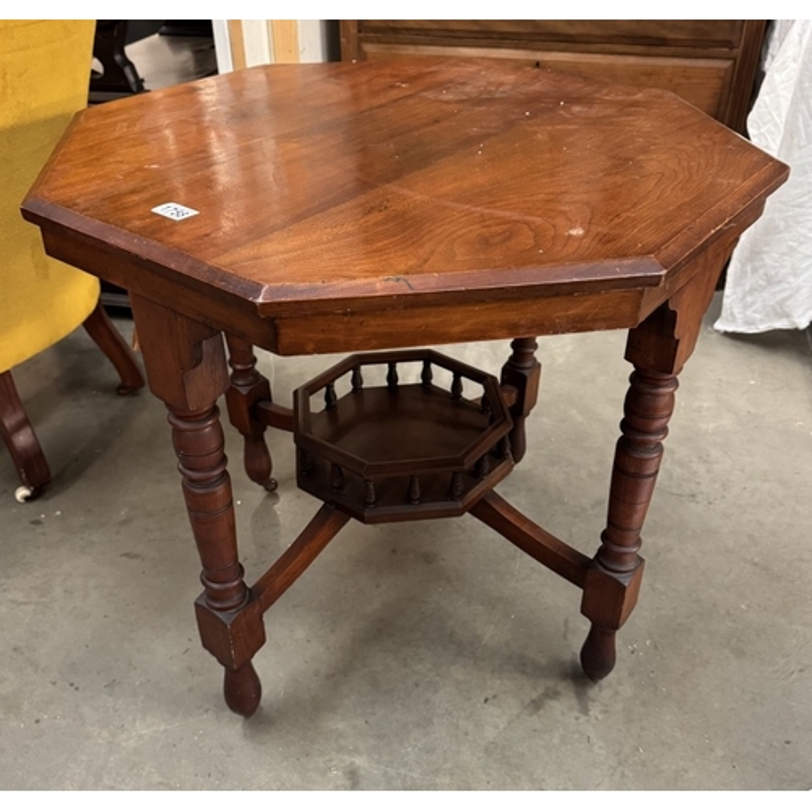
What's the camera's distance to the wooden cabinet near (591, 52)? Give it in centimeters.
The camera is 288.6 centimeters from the wooden cabinet near (591, 52).
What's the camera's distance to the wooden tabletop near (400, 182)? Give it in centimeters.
The camera is 161.7 centimeters from the wooden tabletop near (400, 182).
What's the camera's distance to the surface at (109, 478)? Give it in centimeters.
The camera is 235.8 centimeters from the surface at (109, 478).
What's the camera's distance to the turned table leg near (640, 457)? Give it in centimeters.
The camera is 171.3 centimeters from the turned table leg near (640, 457).
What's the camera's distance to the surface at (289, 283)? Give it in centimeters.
The camera is 139.5 centimeters from the surface at (289, 283).
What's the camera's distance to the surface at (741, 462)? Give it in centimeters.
The camera is 239.0 centimeters from the surface at (741, 462).
